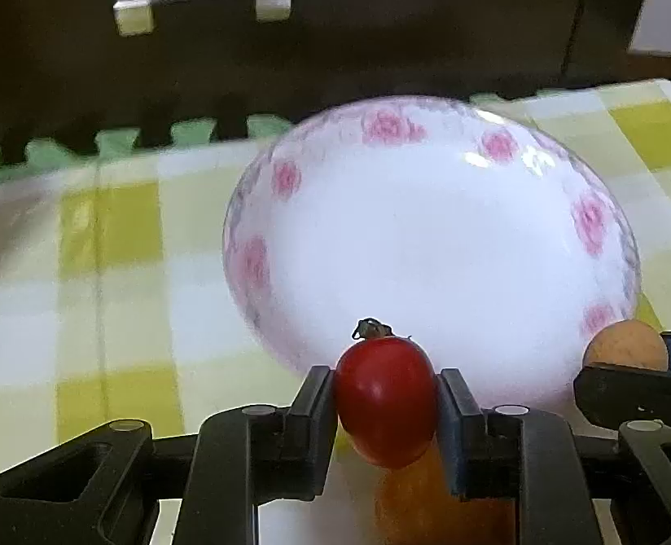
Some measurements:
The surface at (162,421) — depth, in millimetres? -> about 238 mm
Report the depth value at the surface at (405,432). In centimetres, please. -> about 14.4 cm
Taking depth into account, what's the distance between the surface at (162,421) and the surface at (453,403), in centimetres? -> about 15.2 cm
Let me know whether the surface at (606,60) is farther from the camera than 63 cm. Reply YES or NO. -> NO
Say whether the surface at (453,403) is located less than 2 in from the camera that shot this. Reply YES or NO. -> NO
